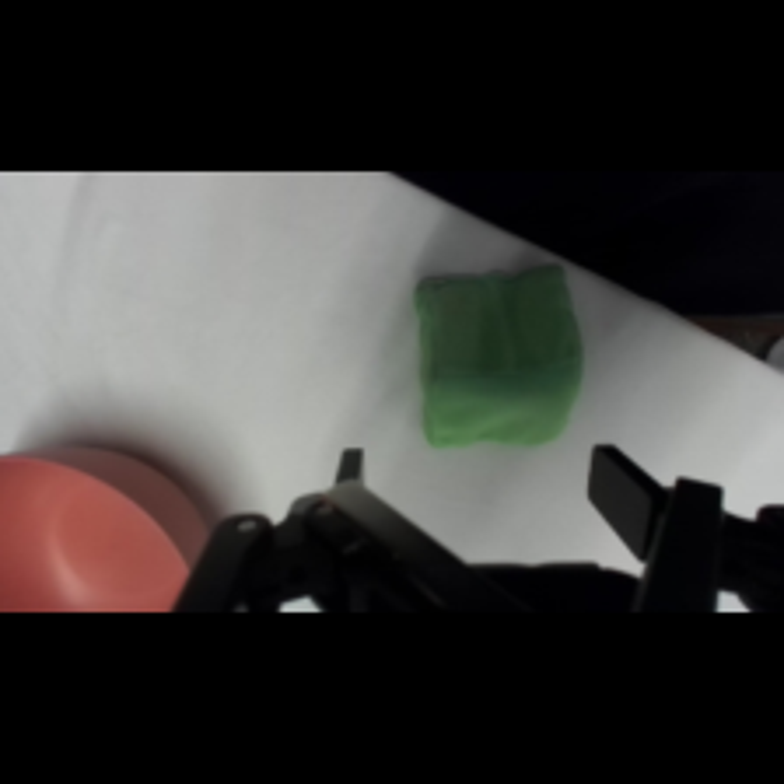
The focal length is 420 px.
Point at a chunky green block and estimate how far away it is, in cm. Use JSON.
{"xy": [502, 355], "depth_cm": 20.5}
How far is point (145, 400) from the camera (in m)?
0.263
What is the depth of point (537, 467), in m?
0.259
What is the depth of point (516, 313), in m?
0.215
